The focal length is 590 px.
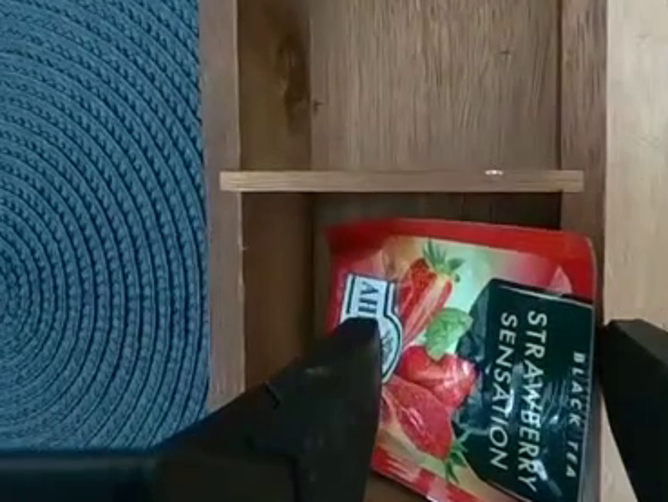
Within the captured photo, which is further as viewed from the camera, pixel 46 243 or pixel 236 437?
pixel 46 243

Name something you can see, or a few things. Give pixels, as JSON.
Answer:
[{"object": "red strawberry sachet", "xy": [467, 377]}]

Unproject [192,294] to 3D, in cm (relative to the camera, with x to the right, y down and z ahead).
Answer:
(-4.6, 1.4, 20.4)

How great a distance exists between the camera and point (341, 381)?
0.077 meters

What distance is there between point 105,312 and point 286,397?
0.538ft

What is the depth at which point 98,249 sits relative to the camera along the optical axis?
0.714ft

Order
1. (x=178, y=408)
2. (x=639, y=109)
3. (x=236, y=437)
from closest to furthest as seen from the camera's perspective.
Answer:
(x=236, y=437), (x=639, y=109), (x=178, y=408)

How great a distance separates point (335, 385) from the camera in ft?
0.249

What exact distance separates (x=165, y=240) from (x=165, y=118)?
0.132 feet

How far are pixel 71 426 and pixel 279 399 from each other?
18.7 centimetres

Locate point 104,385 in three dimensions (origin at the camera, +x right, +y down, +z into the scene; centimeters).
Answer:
(-7.9, 4.7, 22.2)

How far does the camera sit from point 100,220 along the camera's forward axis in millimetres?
217

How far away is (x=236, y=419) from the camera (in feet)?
0.219

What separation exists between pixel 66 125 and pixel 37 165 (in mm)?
19

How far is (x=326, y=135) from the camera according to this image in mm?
158

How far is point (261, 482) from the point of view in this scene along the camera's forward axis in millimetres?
53

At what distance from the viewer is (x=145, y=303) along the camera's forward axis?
8.35 inches

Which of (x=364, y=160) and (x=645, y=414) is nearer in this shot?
(x=645, y=414)
